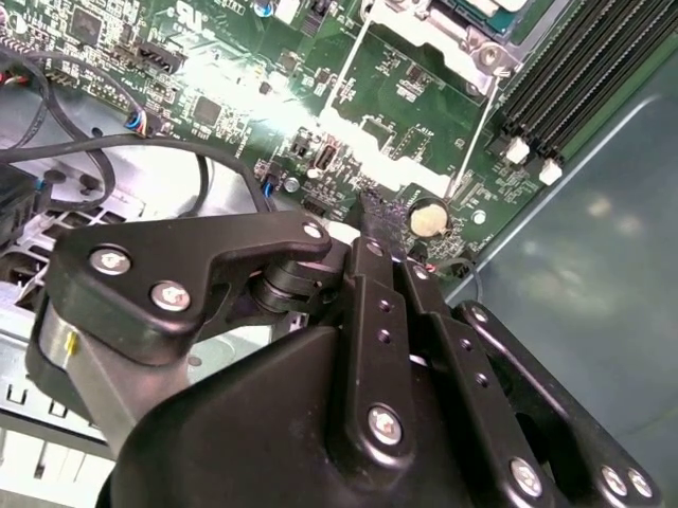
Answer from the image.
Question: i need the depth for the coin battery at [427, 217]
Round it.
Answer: 22 centimeters

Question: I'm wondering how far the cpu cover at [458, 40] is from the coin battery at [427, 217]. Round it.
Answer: 8 centimeters

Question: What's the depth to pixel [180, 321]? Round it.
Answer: 7 centimeters

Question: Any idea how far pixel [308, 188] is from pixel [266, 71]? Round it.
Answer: 6 centimeters

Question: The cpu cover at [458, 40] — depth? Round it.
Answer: 17 centimeters

